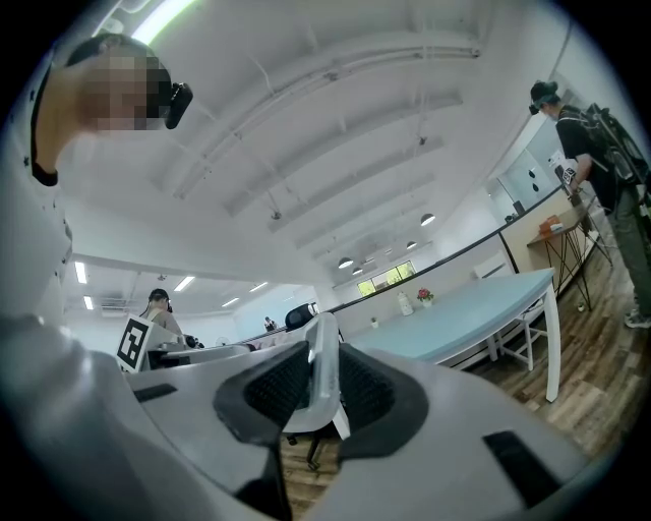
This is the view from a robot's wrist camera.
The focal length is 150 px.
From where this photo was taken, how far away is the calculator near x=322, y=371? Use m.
0.096 m

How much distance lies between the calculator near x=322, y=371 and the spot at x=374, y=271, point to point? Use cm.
684.4 cm

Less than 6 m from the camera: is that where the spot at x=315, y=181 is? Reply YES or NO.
YES

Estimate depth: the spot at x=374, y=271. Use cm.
658.1 cm

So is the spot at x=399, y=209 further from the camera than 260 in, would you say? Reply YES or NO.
NO

